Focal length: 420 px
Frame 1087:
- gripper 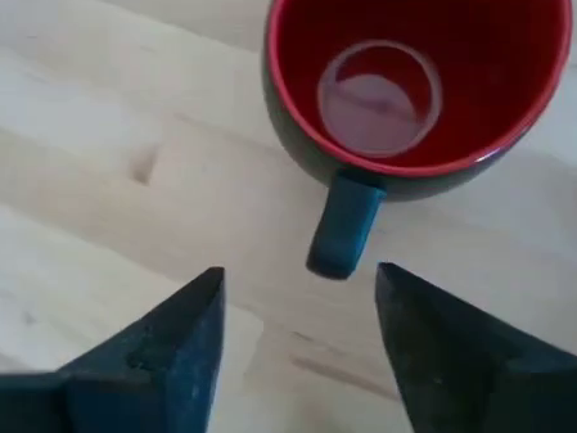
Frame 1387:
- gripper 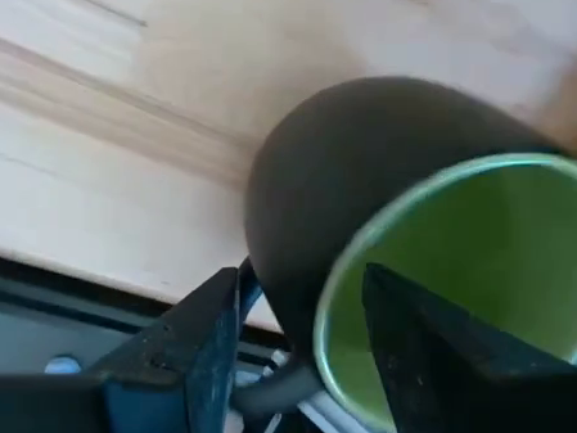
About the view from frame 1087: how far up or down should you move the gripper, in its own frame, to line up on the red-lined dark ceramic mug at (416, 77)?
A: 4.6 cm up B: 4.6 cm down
A
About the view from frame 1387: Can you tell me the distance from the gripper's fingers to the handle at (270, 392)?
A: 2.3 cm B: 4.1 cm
B
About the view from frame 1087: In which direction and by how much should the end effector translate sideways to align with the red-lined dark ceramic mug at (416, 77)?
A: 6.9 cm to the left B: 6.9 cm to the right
B
